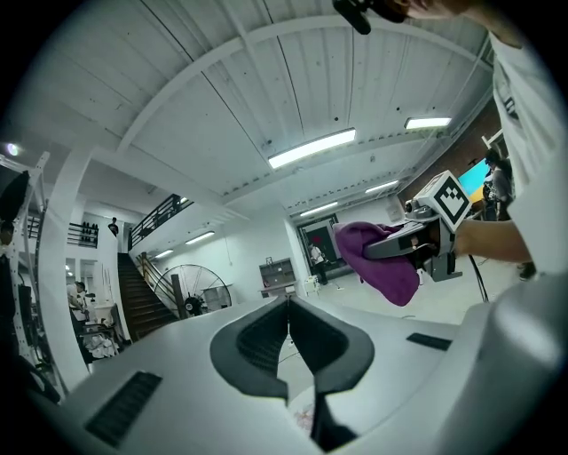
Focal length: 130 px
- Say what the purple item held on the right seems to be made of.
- It seems to be made of soft fabric.
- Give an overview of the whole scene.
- The camera looks past dark gripper fingers into a spacious room with a white ceiling, long bright lights, and a staircase and large spoked wheel on the left. On the right, someone's arm reaches in with a handheld device that carries a black-and-white square marker and grips a soft purple item. A few other people can be seen in the background.
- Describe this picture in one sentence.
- A fisheye view from a gripper shows a large white indoor space, with a person at the right operating another gripper that holds something purple.
- Need depth of the point @ (x=382, y=264) from the camera. A rough figure will do.
- 18 centimetres
